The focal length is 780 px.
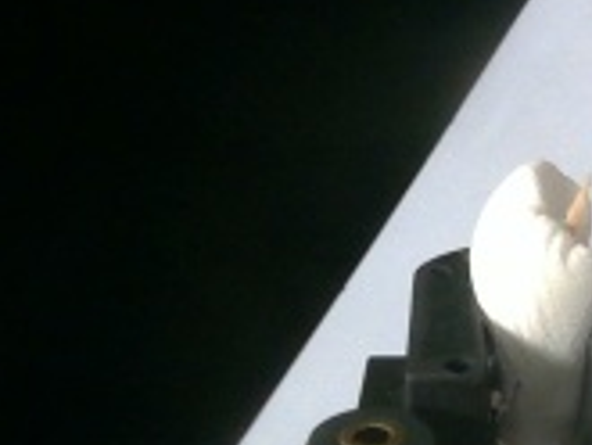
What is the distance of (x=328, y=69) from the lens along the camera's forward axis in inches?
37.96

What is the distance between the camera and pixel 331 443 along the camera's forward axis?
0.232 ft

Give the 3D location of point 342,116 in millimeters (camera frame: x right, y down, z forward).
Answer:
(61, -129, 973)

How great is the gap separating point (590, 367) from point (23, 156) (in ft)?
3.072

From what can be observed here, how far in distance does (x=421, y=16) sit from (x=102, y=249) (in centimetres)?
47.4

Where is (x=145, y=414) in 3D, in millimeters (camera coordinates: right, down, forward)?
(-182, 239, 1000)

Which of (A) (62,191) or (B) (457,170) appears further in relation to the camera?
(A) (62,191)

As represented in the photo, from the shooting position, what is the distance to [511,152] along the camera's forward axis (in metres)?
0.404

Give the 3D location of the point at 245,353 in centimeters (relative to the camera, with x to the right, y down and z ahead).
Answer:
(-5.9, 16.6, 100.1)

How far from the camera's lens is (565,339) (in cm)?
8.6

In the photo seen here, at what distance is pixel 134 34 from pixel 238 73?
120mm

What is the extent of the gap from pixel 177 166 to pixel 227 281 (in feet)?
0.491

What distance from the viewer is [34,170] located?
957 mm

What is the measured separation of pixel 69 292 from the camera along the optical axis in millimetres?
974

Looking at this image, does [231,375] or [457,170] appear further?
[231,375]

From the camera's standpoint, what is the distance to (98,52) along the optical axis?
946 mm

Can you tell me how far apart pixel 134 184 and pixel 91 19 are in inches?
7.38

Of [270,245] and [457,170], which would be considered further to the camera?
[270,245]

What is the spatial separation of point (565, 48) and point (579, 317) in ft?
1.203

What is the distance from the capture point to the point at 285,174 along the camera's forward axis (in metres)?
0.975

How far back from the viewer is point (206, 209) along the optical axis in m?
0.971
